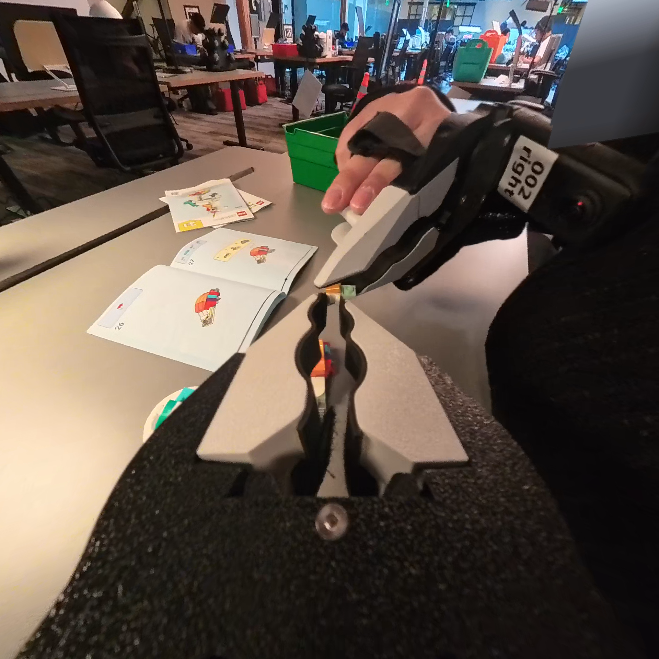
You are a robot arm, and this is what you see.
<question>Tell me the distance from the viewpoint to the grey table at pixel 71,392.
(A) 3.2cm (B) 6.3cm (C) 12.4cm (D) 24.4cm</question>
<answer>D</answer>
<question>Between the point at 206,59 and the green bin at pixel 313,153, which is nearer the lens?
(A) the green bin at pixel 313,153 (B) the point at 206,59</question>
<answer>A</answer>
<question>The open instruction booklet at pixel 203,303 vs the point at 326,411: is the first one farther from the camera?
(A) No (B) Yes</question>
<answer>B</answer>
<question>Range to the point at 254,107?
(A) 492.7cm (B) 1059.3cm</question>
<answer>A</answer>
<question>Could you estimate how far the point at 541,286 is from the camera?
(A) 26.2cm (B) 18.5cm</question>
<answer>B</answer>
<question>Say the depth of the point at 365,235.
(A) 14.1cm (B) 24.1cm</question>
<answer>A</answer>
